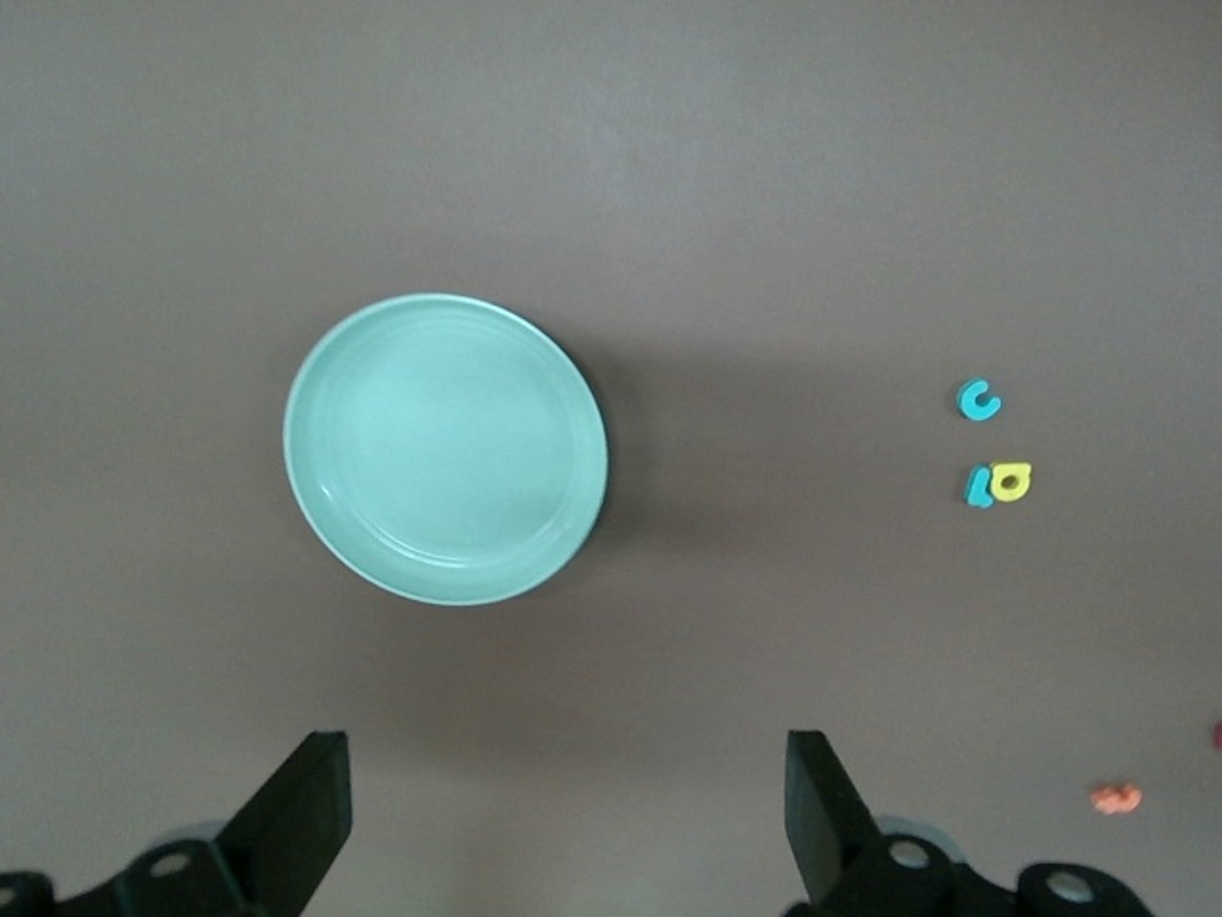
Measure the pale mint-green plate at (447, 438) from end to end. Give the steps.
True size ~ 19.7 cm
Opposite edges: (285, 449), (606, 449)
Size in pixels = 606 - 285 = 321 px
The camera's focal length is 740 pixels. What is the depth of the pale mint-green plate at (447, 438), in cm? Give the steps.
Distance = focal length * true size / size in pixels = 740 * 19.7 / 321 = 45.4 cm
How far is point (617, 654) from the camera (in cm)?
51.7
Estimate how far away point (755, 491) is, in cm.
48.1
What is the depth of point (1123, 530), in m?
0.484
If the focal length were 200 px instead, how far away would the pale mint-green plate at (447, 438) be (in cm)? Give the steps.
Distance = focal length * true size / size in pixels = 200 * 19.7 / 321 = 12.3 cm
